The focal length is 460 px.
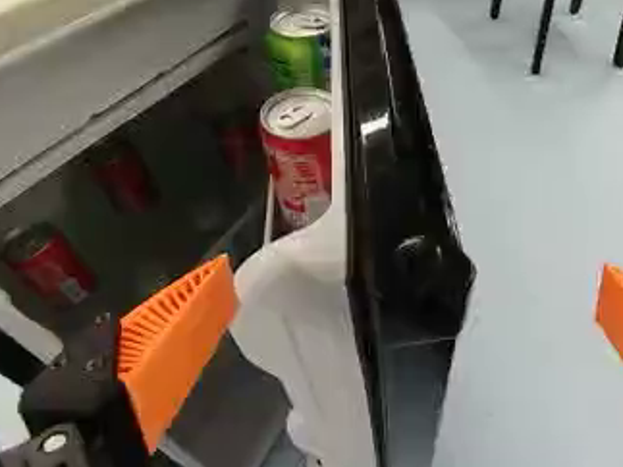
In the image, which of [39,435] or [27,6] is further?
[27,6]

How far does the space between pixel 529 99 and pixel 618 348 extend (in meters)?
1.456

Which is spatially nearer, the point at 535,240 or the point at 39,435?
the point at 39,435

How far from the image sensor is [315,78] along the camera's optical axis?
1.543ft

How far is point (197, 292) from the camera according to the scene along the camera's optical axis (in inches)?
6.65

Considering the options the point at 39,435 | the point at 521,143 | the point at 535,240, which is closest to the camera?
the point at 39,435

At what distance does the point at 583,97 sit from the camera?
135.5 centimetres

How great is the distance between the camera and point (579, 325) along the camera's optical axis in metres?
0.912

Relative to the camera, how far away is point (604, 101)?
4.362 ft

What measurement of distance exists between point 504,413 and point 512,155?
2.361ft

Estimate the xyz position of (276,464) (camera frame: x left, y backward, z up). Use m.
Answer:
(0.047, -0.864, -0.381)

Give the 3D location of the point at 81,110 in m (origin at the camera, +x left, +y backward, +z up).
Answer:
(0.189, -0.433, 0.106)

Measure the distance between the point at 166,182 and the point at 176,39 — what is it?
12.04 inches

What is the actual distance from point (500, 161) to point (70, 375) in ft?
4.176

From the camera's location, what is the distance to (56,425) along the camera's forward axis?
12.3cm

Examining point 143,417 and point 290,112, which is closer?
point 143,417

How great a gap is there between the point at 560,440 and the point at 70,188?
892mm

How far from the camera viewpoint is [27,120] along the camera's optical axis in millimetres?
400

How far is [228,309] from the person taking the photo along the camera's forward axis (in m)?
0.190

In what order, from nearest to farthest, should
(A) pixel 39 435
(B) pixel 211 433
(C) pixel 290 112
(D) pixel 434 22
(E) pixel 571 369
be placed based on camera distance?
(A) pixel 39 435
(C) pixel 290 112
(B) pixel 211 433
(E) pixel 571 369
(D) pixel 434 22

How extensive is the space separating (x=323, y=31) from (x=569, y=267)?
2.827ft

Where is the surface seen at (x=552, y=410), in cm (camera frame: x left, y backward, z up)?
(-44.8, -83.0, -33.3)

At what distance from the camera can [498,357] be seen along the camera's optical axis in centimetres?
90.4
